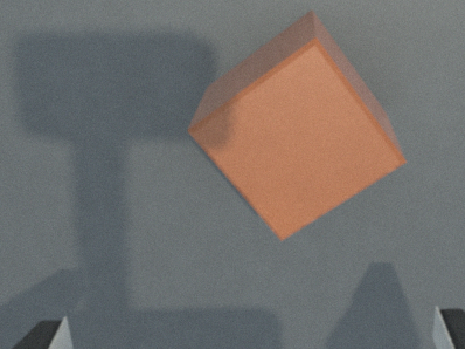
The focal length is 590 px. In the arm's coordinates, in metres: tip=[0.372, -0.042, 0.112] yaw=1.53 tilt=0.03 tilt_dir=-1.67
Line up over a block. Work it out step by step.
Block: pixel (296, 128)
Going straight down, the gripper lands at: (261, 227)
Gap right in the picture: about 0.014 m
Gap up in the picture: about 0.056 m
Picture right, in the arm's axes = (cos(yaw), sin(yaw)) = (cos(1.53), sin(1.53)) = (0.041, 0.999)
Picture up, in the arm's axes = (-sin(yaw), cos(yaw)) = (-0.999, 0.041)
Move = gap right * picture right + gap up * picture up = 0.014 * (0.041, 0.999) + 0.056 * (-0.999, 0.041) = (-0.055, 0.016) m
New position = tip + move = (0.372, -0.042) + (-0.055, 0.016) = (0.317, -0.026) m
Length of the move = sqrt((-0.055)^2 + 0.016^2) = 0.057 m
Lined up to begin with (within 0.02 m)? 0.057 >= 0.02, so no
